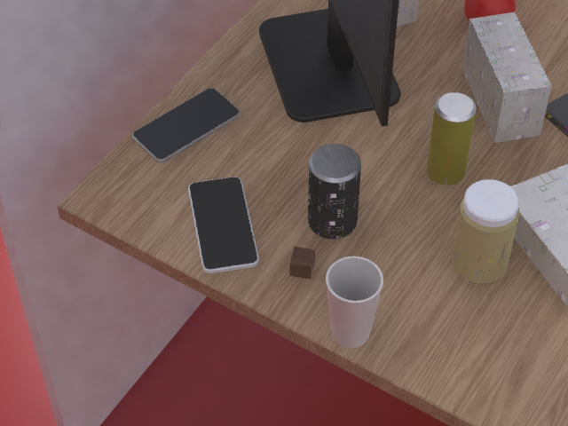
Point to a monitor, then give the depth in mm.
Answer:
[327, 61], 1836 mm

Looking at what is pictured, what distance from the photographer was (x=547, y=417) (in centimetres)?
146.6

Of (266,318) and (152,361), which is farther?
(152,361)

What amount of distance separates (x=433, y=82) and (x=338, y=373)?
80.0cm

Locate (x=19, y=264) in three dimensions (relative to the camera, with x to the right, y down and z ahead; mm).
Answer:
(-395, 76, 1851)

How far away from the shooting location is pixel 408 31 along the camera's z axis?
1891mm

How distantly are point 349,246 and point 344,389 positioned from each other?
2.738ft

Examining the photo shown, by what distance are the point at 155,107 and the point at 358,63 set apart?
1.060ft

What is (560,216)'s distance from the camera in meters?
1.590

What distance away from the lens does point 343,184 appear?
1.547 metres

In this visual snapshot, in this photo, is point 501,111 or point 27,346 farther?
point 27,346

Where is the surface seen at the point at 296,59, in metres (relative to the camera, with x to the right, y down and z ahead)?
(0.019, -0.227, 1.838)

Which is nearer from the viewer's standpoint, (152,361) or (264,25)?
(264,25)

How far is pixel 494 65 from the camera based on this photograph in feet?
5.583

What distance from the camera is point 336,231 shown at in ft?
5.309

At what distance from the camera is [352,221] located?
1620mm

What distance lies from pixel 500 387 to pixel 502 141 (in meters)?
0.403

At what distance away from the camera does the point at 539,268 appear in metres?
1.600

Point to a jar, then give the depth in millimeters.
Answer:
(485, 231), 1503 millimeters
